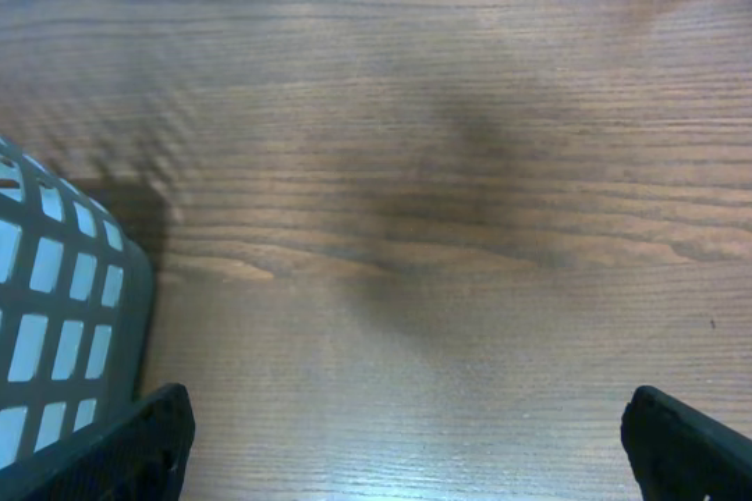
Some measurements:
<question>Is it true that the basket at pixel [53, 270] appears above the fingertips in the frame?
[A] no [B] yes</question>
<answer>[B] yes</answer>
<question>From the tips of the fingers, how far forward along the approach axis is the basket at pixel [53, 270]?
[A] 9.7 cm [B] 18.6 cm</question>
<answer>[A] 9.7 cm</answer>
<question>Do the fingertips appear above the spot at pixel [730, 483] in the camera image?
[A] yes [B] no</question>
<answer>[A] yes</answer>
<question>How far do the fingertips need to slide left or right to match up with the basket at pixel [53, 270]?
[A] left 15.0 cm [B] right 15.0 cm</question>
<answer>[A] left 15.0 cm</answer>
